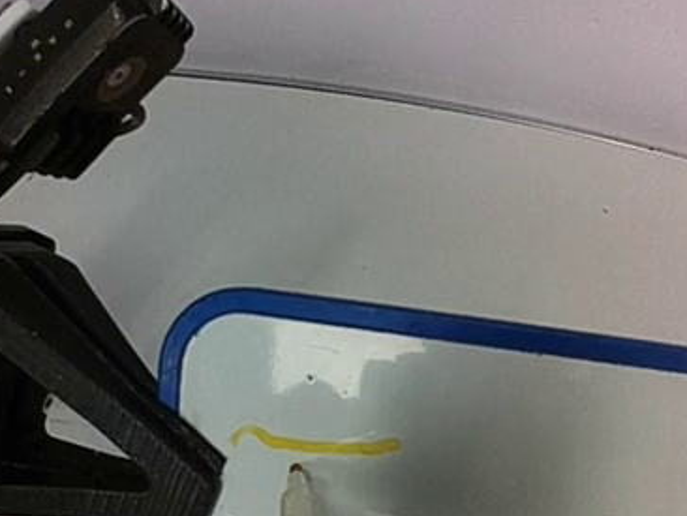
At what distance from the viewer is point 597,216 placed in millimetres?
461

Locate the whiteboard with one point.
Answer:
(620, 498)

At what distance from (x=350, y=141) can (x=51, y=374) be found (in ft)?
1.44

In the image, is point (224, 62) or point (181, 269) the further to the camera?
point (224, 62)

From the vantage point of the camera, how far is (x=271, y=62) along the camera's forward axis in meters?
0.68

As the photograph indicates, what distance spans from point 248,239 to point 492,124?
246mm

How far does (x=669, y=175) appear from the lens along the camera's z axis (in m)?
0.50

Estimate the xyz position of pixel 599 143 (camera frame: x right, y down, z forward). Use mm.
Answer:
(224, -102, 533)

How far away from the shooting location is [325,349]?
0.14m

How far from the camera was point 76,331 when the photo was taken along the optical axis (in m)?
0.14

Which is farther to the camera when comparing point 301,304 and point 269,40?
point 269,40

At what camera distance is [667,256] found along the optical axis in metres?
0.43

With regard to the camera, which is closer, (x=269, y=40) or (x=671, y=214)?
(x=671, y=214)

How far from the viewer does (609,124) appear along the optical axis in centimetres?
57.2

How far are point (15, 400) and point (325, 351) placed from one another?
0.08 meters

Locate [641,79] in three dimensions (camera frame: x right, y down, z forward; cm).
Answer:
(26.8, -16.3, 52.9)

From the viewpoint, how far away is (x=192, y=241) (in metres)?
0.46

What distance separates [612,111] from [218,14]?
418 mm
